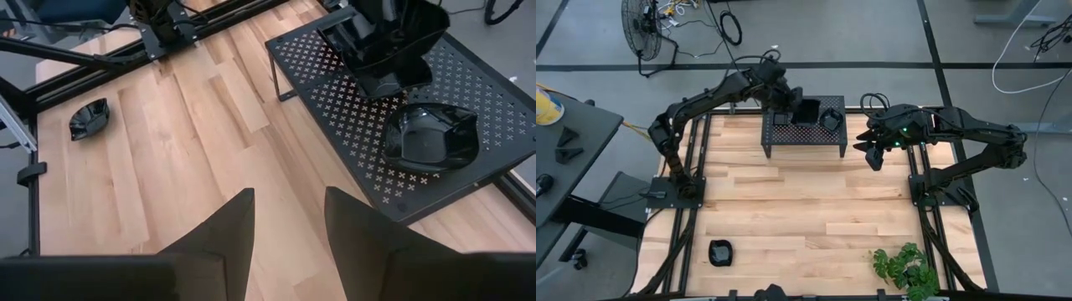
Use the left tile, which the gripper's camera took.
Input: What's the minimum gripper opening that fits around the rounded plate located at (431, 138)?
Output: 3.6 in
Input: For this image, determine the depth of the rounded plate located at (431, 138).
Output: 11.8 in
